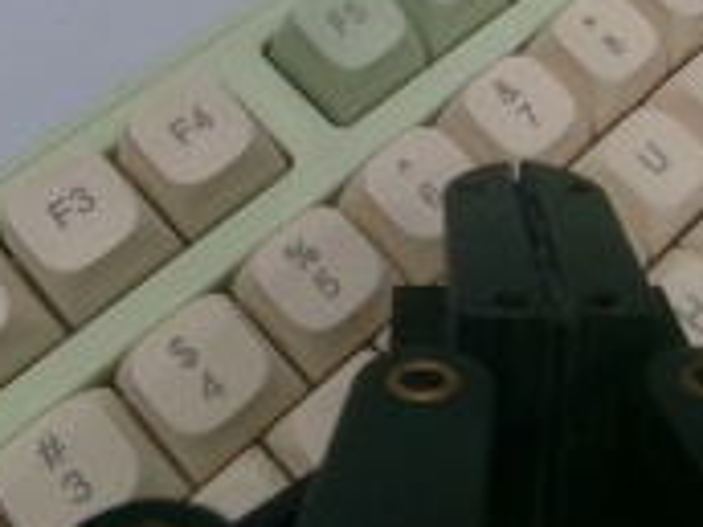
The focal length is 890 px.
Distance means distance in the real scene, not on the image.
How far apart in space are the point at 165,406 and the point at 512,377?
0.05m

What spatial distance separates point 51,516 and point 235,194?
46 millimetres

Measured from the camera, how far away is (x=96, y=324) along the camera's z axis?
0.12m

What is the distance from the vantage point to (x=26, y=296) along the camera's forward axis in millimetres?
118

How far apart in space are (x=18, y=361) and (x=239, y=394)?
0.03 m

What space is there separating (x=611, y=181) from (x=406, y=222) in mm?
31

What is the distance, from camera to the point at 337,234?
0.12 meters

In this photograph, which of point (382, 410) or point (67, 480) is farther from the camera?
point (67, 480)

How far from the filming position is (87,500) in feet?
0.35

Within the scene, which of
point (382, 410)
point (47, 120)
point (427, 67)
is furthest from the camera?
point (47, 120)

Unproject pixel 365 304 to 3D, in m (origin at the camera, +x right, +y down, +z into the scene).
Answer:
(0.002, 0.005, 0.115)

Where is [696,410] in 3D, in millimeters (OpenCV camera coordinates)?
(26, 11, 65)

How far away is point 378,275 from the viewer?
0.12 metres

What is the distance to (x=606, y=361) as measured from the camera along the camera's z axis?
0.244 ft

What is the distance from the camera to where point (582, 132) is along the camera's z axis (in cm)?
12.8

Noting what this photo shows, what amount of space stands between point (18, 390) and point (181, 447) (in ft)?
0.08

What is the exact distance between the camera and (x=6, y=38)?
0.18m

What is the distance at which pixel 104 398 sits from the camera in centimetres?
11.2

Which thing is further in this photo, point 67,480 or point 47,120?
point 47,120

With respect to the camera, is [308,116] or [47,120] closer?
[308,116]

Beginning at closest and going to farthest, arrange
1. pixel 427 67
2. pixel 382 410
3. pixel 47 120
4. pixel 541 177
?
pixel 382 410 < pixel 541 177 < pixel 427 67 < pixel 47 120

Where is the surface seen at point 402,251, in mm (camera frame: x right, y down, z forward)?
(7, -2, 119)
